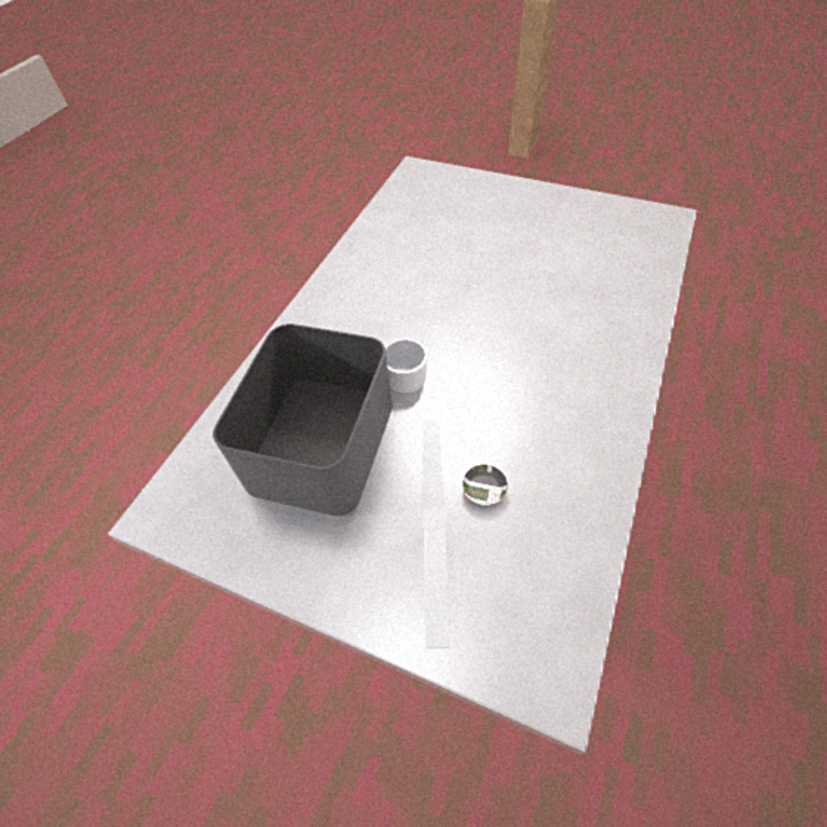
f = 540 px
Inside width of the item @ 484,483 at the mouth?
Approx. 5.3 centimeters.
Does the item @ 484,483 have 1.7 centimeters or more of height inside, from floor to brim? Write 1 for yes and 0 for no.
0
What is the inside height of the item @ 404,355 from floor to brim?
Approx. 3.9 centimeters.
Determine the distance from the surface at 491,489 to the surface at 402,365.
Approx. 23.0 centimeters.
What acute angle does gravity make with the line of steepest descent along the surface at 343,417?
Approx. 90°.
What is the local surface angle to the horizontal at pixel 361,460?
Approx. 90°.
